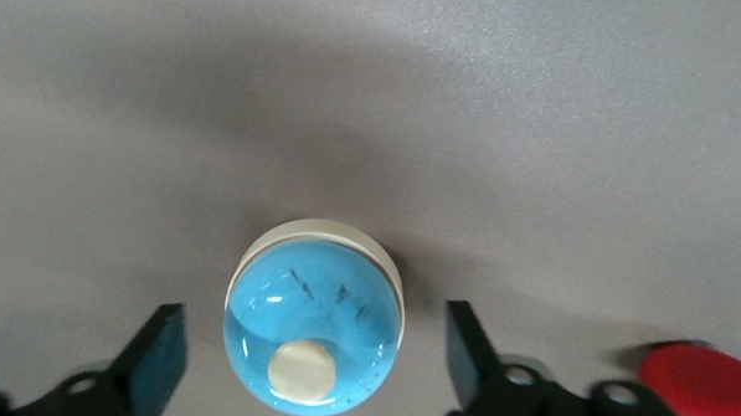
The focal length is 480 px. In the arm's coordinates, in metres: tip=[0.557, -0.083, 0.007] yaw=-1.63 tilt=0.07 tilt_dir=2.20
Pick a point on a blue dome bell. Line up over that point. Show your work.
Blue dome bell: at (315, 322)
Where the gripper would land: (315, 314)
Offset right in the picture ~ 0.003 m
Offset up in the picture ~ 0.011 m
Picture right, in the arm's axes = (cos(yaw), sin(yaw)) = (cos(-1.63), sin(-1.63)) = (-0.059, -0.998)
Picture up, in the arm's axes = (-sin(yaw), cos(yaw)) = (0.998, -0.059)
Move = offset right * picture right + offset up * picture up = 0.003 * (-0.059, -0.998) + 0.011 * (0.998, -0.059) = (0.011, -0.004) m
Goal = tip + move = (0.557, -0.083) + (0.011, -0.004) = (0.568, -0.087) m
Distance to move = sqrt(0.011**2 + (-0.004)**2) = 0.012 m
Lined up already (within 0.02 m)? 0.012 < 0.02, so yes
